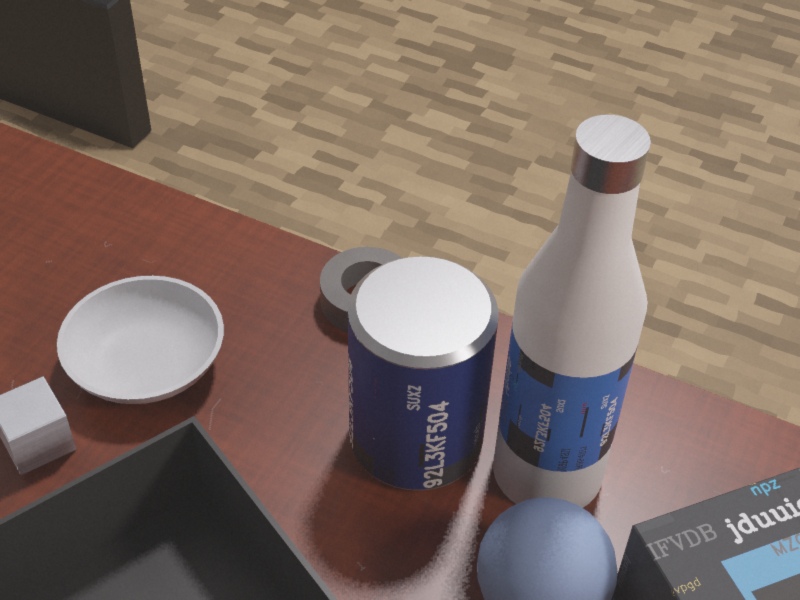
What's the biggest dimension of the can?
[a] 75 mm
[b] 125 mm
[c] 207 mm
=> [b] 125 mm
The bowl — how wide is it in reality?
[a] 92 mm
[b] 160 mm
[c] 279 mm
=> [a] 92 mm
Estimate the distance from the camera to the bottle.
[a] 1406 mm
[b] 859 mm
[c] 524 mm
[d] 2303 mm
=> [c] 524 mm
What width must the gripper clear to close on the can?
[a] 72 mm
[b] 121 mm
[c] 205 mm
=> [a] 72 mm
